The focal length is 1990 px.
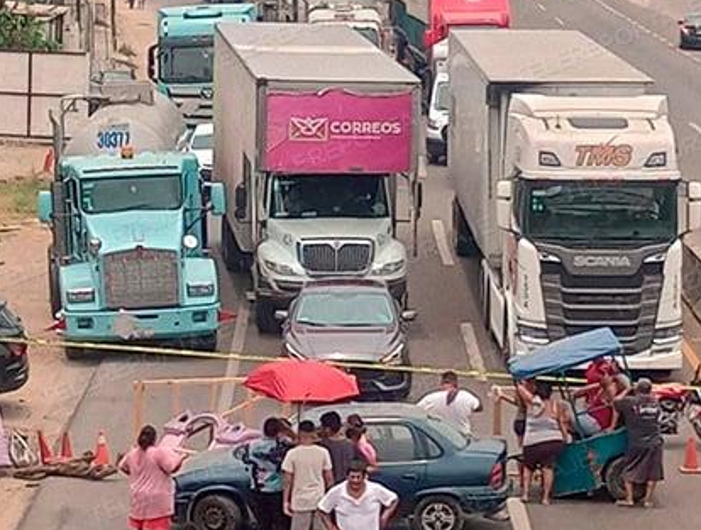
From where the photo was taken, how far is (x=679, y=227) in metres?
24.2

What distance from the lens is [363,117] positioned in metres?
27.3

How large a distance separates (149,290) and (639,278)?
255 inches

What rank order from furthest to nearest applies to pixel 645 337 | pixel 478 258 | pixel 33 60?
pixel 33 60, pixel 478 258, pixel 645 337

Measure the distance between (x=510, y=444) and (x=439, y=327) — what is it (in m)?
6.23

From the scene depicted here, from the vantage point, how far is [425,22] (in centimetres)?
5285

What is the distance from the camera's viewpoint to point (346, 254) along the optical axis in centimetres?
2681

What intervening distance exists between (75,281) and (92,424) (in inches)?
144

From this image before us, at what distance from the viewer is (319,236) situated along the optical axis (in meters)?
27.0

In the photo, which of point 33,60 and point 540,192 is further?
point 33,60

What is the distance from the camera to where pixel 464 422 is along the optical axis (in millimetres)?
20219

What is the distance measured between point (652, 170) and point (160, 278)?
6.57 metres

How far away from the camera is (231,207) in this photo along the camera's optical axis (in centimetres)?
3098

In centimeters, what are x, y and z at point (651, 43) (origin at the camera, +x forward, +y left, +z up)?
(7324, -1112, 821)

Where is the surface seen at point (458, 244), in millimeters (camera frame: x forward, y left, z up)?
(33180, -1796, 339)

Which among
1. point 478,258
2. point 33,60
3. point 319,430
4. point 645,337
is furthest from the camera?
point 33,60

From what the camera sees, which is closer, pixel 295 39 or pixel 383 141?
pixel 383 141

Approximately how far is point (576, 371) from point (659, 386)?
235 centimetres

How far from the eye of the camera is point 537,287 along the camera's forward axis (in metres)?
23.8

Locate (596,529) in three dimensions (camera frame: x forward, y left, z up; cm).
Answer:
(1831, -227, -243)

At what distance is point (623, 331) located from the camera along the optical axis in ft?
78.0

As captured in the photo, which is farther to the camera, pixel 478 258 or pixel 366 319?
pixel 478 258

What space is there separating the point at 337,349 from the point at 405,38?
36790 millimetres
